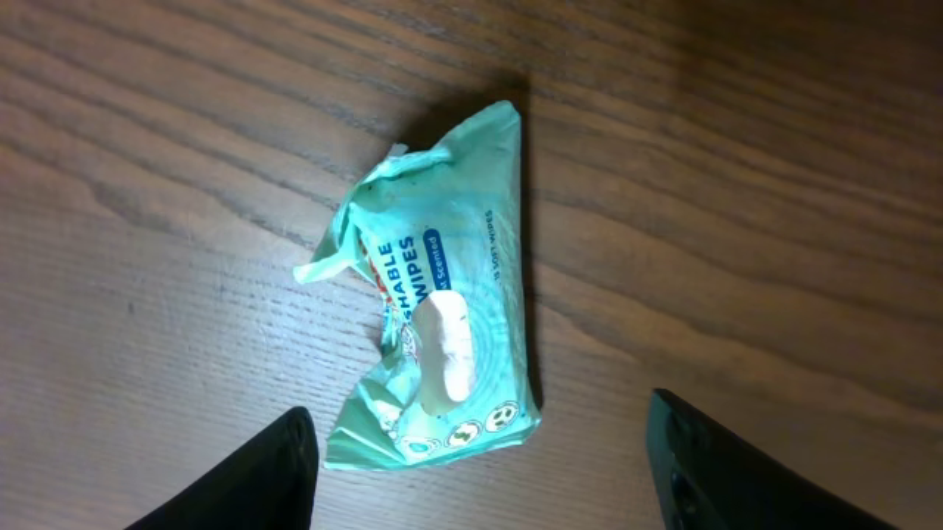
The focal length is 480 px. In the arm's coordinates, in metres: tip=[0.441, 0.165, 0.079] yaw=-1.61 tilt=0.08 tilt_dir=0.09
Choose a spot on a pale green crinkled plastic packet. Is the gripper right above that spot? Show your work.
Pale green crinkled plastic packet: at (423, 230)
Going straight down, the gripper lands at: (469, 324)
Offset right in the picture ≈ -0.013 m
Offset up in the picture ≈ 0.030 m
Picture right, in the arm's axes = (cos(yaw), sin(yaw)) = (cos(-1.61), sin(-1.61)) = (-0.039, -0.999)
Picture up, in the arm's axes = (-sin(yaw), cos(yaw)) = (0.999, -0.039)
Move = offset right * picture right + offset up * picture up = -0.013 * (-0.039, -0.999) + 0.030 * (0.999, -0.039) = (0.030, 0.012) m
Goal = tip + move = (0.441, 0.165) + (0.030, 0.012) = (0.471, 0.177) m
Distance to move = sqrt(0.030^2 + 0.012^2) = 0.032 m
Lined up (within 0.02 m)? 0.032 >= 0.02, so no
